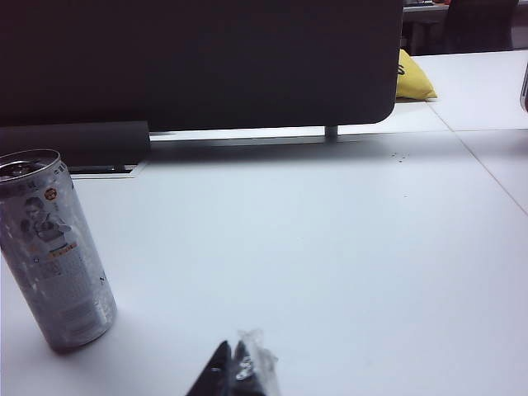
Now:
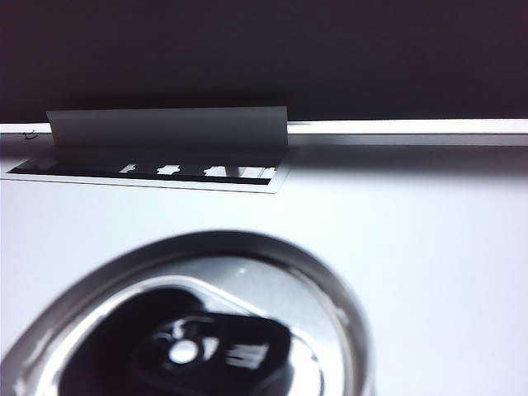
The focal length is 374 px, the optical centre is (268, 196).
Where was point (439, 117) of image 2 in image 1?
[245, 127]
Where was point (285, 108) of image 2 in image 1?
[146, 122]
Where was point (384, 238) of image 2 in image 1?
[190, 196]
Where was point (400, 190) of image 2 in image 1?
[212, 171]
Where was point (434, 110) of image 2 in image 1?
[240, 123]
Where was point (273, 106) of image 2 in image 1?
[138, 121]
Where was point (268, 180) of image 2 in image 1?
[130, 170]
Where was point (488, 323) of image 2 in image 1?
[221, 226]
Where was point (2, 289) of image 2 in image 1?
out of view
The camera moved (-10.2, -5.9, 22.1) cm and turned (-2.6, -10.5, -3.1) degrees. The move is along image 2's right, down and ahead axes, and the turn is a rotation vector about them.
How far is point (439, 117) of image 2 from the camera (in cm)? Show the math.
Match in image 1: (245, 127)
Lens distortion: small
Corrected for the turn = (245, 127) rotated by (2.6, 10.5, 3.1) degrees = (318, 109)
Disparity in x = 318 - 439 = -121 px
Pixels from centre = 318 - 268 = 50 px
Depth = (focal length · move right - pixels from centre · move ahead) / disparity = (374 · (-10.2) - 50 · 22.1) / (-121) = (-3814.8 - 1105) / (-121) = -4919.8 / (-121) = 40.7 cm
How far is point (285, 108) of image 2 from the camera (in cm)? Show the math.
Match in image 1: (146, 122)
Lens distortion: small
Corrected for the turn = (146, 122) rotated by (2.6, 10.5, 3.1) degrees = (222, 103)
Disparity in x = 222 - 285 = -63 px
Pixels from centre = 222 - 268 = -46 px
Depth = (focal length · move right - pixels from centre · move ahead) / disparity = (374 · (-10.2) - (-46) · 22.1) / (-63) = (-3814.8 - (-1016.6)) / (-63) = -2798.2 / (-63) = 44.4 cm
